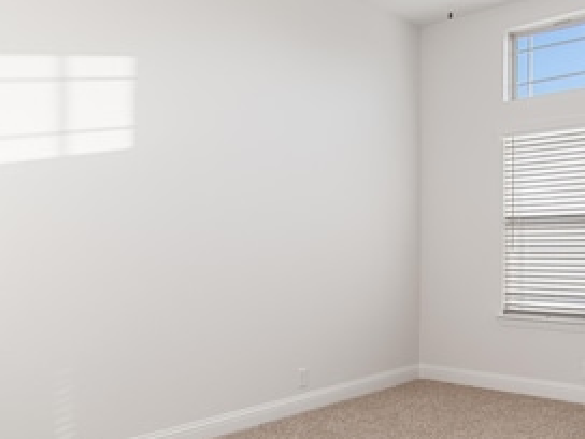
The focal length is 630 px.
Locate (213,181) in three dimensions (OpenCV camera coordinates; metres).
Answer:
(-0.42, -0.21, 3.79)

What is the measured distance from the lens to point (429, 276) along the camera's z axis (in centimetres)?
504

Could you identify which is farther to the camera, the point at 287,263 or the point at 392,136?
the point at 392,136

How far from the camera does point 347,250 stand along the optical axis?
179 inches

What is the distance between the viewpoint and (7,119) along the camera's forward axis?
3033 millimetres

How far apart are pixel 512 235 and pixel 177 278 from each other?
248cm

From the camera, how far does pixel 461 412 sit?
13.0 ft

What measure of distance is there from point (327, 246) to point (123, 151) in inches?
62.0

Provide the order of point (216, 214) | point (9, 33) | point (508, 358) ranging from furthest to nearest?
point (508, 358) > point (216, 214) > point (9, 33)

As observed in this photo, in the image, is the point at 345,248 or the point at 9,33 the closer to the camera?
the point at 9,33

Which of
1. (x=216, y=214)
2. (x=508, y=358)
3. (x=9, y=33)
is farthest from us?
(x=508, y=358)

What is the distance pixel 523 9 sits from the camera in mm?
4507

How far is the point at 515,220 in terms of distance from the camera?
14.9 feet

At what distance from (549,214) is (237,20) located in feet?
8.16

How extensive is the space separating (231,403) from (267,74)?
203cm

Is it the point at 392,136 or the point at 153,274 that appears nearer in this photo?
the point at 153,274

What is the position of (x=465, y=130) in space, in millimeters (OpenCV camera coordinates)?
(1379, -700, 4847)

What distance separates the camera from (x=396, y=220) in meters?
4.93

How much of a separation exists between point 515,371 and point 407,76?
8.09 feet

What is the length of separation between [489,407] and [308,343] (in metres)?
1.29

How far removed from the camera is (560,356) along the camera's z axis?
4190 millimetres

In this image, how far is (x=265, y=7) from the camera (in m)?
4.10

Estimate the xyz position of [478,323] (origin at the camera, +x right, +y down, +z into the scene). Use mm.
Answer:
(1454, 813, 4711)
